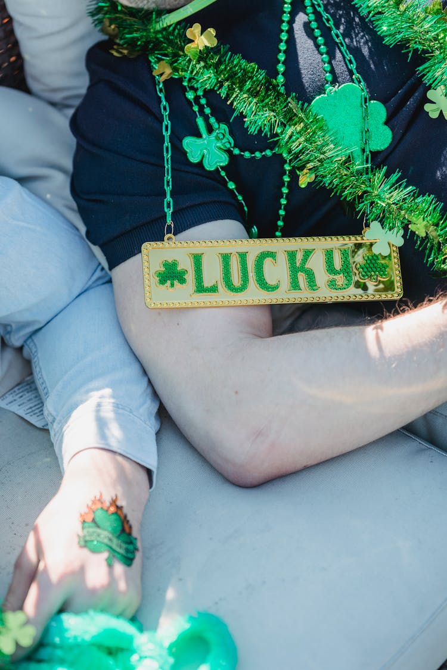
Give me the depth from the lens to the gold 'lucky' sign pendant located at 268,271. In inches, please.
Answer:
roughly 34.7 in
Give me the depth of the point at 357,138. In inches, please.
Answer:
roughly 34.9 in
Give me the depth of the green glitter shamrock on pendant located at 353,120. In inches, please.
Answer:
roughly 34.7 in
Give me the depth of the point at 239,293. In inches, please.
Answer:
roughly 34.3 in
